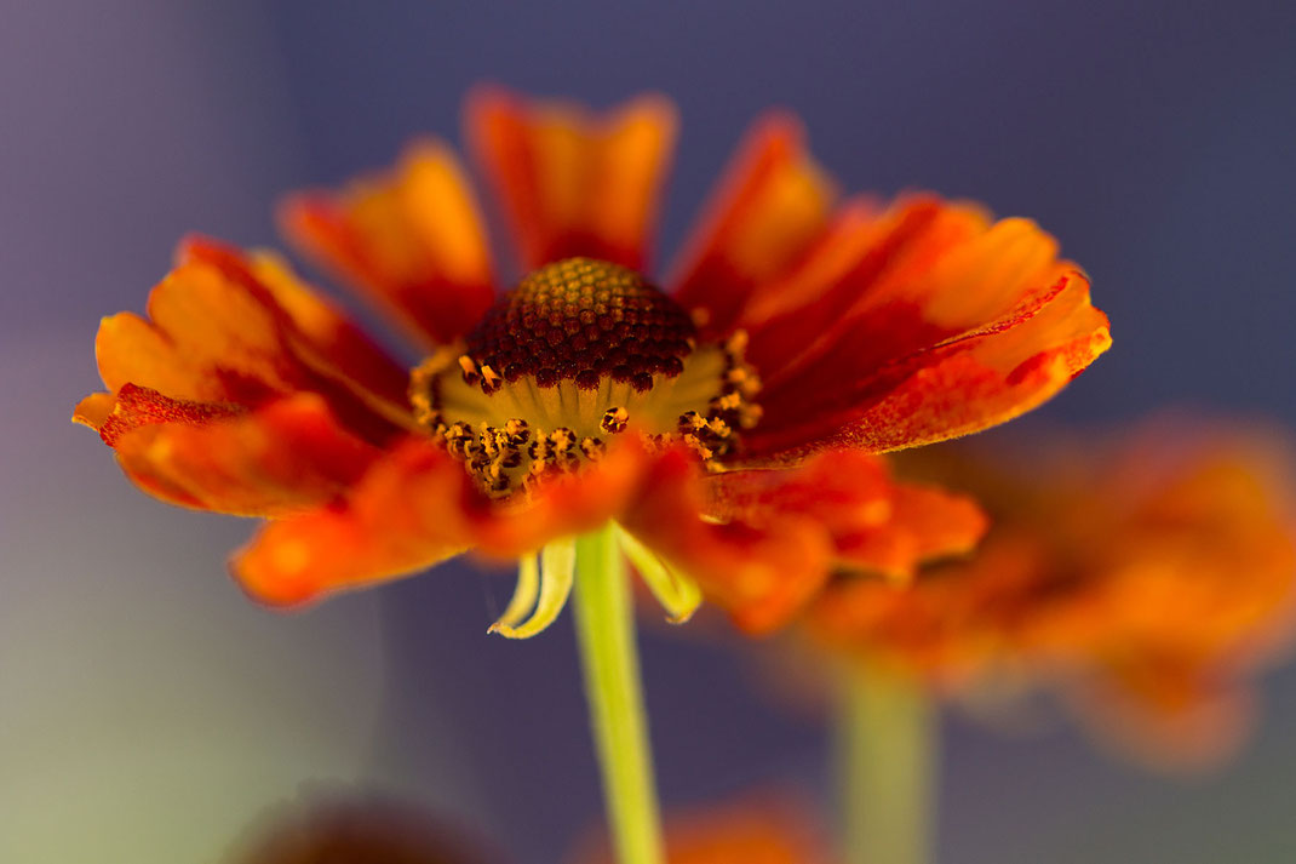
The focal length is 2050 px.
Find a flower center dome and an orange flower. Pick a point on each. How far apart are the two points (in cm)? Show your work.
Flower center dome: at (580, 378), depth ≈ 10.4 cm
Orange flower: at (590, 370), depth ≈ 10.4 cm
Offset across the image ≈ 0.1 cm
Depth offset = 10.4 - 10.4 = 0.0 cm
Straight-line distance = √(offset across the image² + depth offset²) = √(0.1² + 0.0²) = 0.1 cm
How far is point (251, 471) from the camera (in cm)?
8.6
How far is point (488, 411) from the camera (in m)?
0.11
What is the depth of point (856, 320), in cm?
10.7
